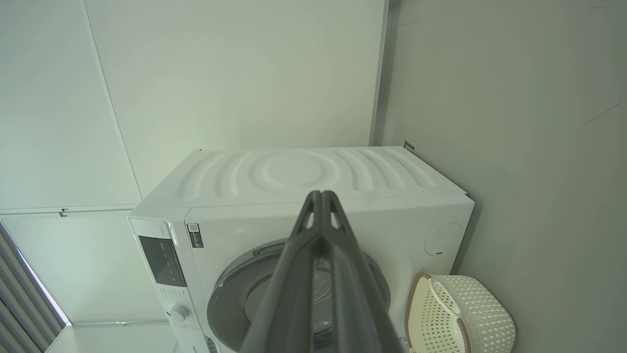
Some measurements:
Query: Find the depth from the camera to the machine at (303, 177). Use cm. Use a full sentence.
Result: From the lens, the machine at (303, 177) is about 69.0 cm away.
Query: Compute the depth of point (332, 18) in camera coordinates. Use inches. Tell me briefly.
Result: Looking through the camera, point (332, 18) is about 36.5 in away.
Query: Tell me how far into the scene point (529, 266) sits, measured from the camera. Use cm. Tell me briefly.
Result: Point (529, 266) appears at a camera distance of 45.7 cm.
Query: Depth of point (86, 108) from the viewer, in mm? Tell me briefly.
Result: The depth of point (86, 108) is 952 mm.
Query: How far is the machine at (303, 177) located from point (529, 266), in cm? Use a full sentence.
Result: The actual distance between the machine at (303, 177) and point (529, 266) is close to 54.9 cm.
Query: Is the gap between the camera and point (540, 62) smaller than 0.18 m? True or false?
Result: false
